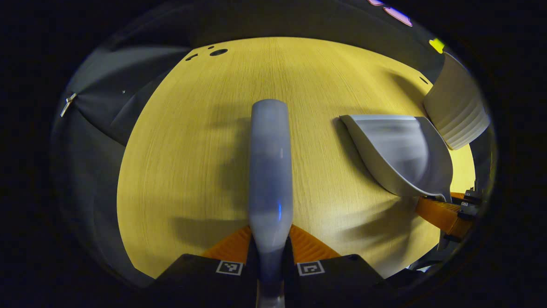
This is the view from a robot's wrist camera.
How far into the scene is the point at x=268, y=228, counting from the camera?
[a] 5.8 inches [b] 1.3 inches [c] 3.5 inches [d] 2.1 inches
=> c
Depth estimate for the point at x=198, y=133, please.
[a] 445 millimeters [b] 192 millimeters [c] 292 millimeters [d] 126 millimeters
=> b
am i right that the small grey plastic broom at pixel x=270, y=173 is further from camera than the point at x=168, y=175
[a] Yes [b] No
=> b
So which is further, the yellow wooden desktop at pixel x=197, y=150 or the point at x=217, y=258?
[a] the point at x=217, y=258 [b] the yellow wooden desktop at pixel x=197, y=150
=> b
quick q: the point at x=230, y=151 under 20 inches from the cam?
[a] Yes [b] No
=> a
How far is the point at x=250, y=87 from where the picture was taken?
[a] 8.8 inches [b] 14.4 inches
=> a
